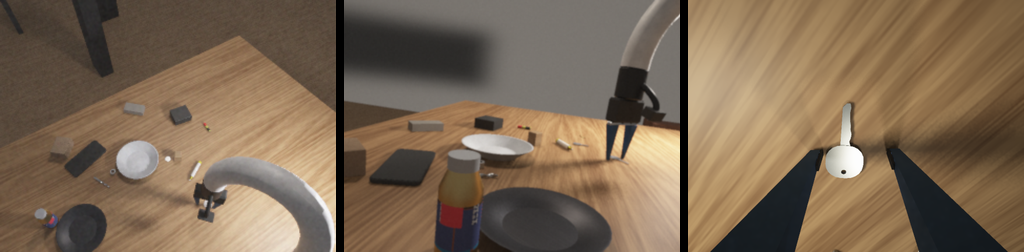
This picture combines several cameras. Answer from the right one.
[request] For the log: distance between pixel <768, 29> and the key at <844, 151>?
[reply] 3.5 inches
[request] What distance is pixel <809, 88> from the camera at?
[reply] About 4.5 inches from the camera.
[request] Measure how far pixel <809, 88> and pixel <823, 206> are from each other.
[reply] Around 3.8 inches.
